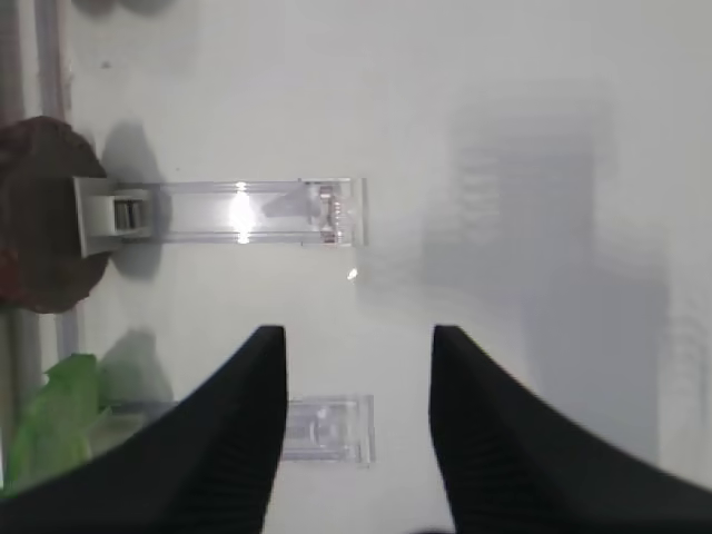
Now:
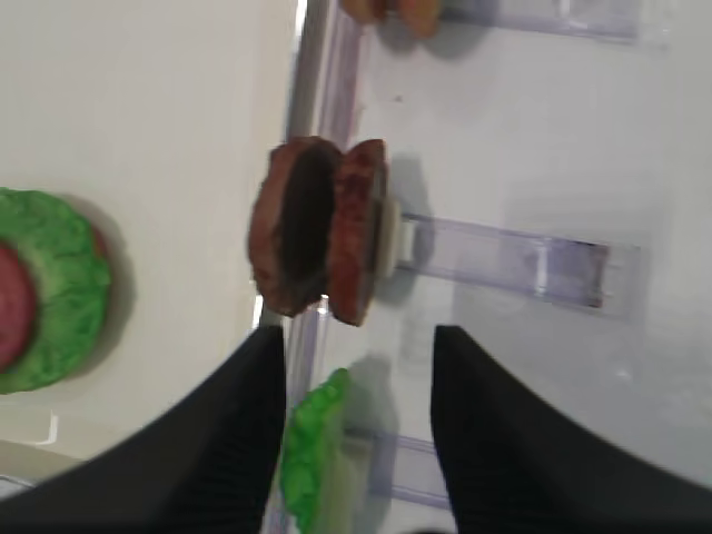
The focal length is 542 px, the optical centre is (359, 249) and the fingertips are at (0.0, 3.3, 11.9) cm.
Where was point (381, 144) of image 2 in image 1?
[48, 120]
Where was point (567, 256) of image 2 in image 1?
[301, 197]
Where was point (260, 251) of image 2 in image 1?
out of view
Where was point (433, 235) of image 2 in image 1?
[168, 200]
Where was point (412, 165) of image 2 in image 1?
[137, 132]
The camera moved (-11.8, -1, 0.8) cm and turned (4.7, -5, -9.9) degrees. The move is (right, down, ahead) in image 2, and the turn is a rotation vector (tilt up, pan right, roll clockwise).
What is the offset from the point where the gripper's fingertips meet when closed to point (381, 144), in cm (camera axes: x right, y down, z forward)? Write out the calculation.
Same point in image 1: (48, 120)
Lens distortion: small
Without the rotation = (48, 120) rotated by (-4.7, 5, 9.9) degrees = (134, 126)
Parallax in x = 134 - 381 = -247 px
Pixels from centre = 134 - 359 = -225 px
Depth = (focal length * move right - pixels from centre * move ahead) / parallax = (542 * (-11.8) - (-225) * 0.8) / (-247) = (-6395.6 - (-180)) / (-247) = -6215.6 / (-247) = 25.2 cm
Right of the camera = (x - centre x) * depth / focal length = (381 - 359) * 25.2 / 542 = 1.0 cm
Down from the camera = (y - centre y) * depth / focal length = (144 - 249) * 25.2 / 542 = -4.9 cm
Offset = (right, down, depth) - fingertips = (1.0, -4.9, 25.2) - (0.0, 3.3, 11.9) = (1.0, -8.2, 13.3) cm
Between the fingers? no
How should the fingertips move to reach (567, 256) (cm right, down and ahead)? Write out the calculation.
Same point in image 1: (301, 197)
Lens distortion: small
Without the rotation = (301, 197) rotated by (-4.7, 5, 9.9) degrees = (354, 237)
Parallax in x = 354 - 567 = -213 px
Pixels from centre = 354 - 359 = -5 px
Depth = (focal length * move right - pixels from centre * move ahead) / parallax = (542 * (-11.8) - (-5) * 0.8) / (-213) = (-6395.6 - (-4)) / (-213) = -6391.6 / (-213) = 30.0 cm
Right of the camera = (x - centre x) * depth / focal length = (567 - 359) * 30.0 / 542 = 11.5 cm
Down from the camera = (y - centre y) * depth / focal length = (256 - 249) * 30.0 / 542 = 0.4 cm
Offset = (right, down, depth) - fingertips = (11.5, 0.4, 30.0) - (0.0, 3.3, 11.9) = (11.5, -2.9, 18.1) cm
Between the fingers? no
